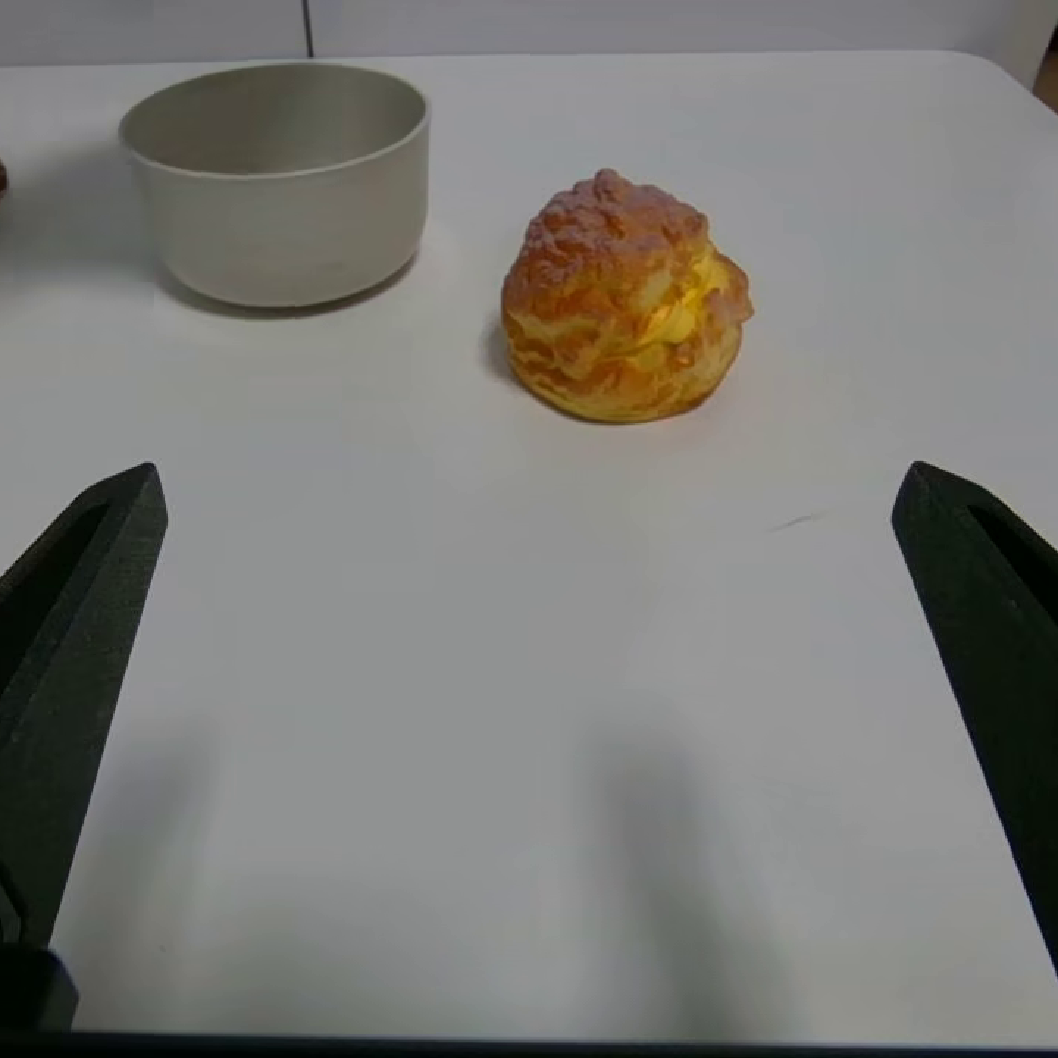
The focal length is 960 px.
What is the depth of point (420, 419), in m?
0.33
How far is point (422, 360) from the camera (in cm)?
35.7
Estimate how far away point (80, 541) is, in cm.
11.5
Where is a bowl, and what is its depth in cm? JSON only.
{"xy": [276, 149], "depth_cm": 42.8}
